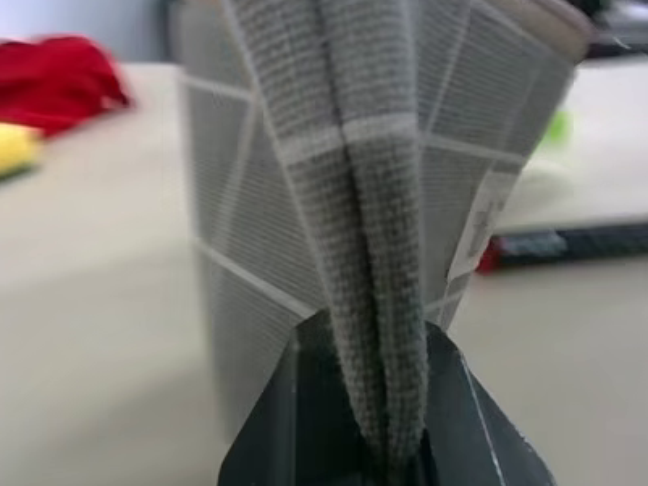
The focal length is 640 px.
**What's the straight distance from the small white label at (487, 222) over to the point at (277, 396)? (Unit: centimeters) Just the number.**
7.7

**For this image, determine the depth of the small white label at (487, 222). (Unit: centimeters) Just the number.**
13.1

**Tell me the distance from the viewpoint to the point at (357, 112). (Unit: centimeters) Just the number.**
6.1

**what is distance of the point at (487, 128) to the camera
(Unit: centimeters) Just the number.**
11.9

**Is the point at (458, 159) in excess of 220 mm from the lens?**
nope

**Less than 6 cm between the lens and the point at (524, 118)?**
nope

